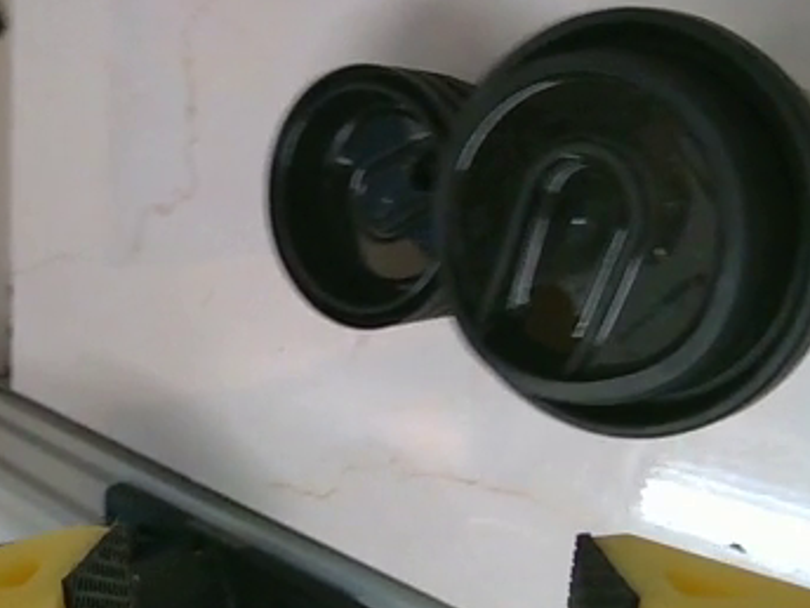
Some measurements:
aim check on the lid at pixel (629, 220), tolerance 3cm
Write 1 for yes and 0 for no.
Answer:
0
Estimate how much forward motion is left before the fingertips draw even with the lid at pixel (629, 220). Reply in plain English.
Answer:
About 9.3cm, forward only.
